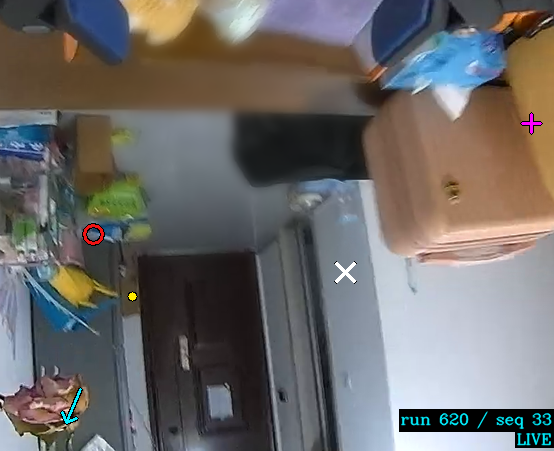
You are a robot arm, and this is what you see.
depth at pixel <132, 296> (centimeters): 428
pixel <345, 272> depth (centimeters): 330
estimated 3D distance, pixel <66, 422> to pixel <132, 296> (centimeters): 409
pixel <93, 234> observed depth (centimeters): 280
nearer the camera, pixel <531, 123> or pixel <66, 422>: pixel <66, 422>
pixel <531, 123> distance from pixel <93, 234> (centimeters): 260
